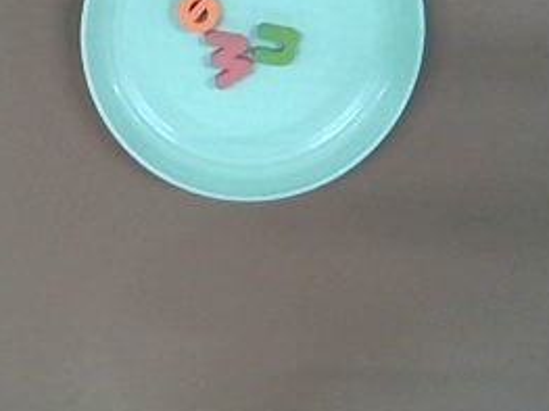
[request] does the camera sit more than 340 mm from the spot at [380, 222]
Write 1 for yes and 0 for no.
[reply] 1
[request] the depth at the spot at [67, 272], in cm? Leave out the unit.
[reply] 54.9
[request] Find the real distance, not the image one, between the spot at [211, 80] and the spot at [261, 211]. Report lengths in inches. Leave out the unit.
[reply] 3.9
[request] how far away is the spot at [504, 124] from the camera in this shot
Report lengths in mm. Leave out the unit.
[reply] 527
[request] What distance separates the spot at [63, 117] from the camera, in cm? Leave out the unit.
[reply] 50.3
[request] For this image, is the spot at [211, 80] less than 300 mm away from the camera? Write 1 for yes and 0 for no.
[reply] 0
